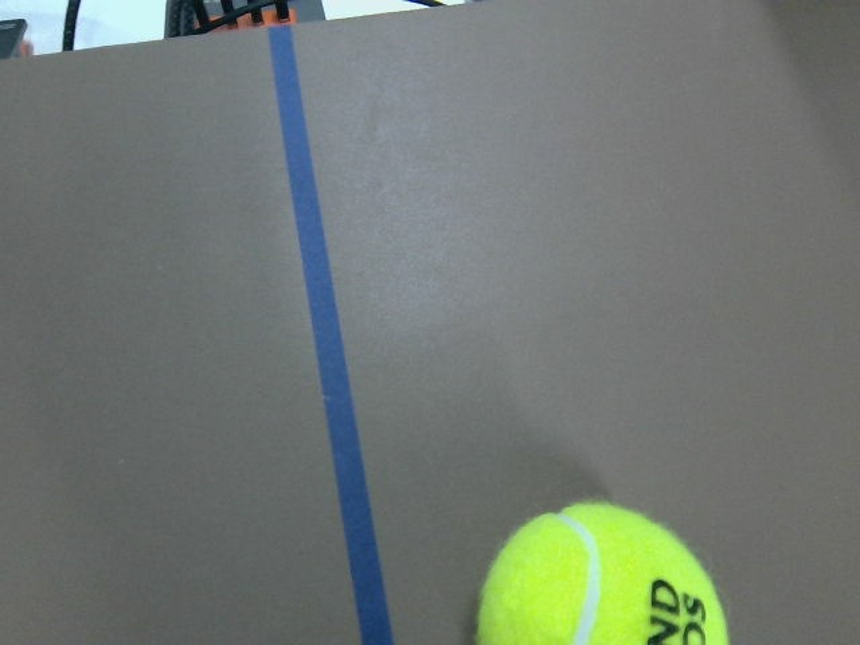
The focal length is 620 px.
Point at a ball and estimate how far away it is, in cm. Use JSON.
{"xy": [604, 579], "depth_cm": 15.3}
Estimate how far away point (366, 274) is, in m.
0.235
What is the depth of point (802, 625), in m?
0.211
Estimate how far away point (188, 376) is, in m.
0.215
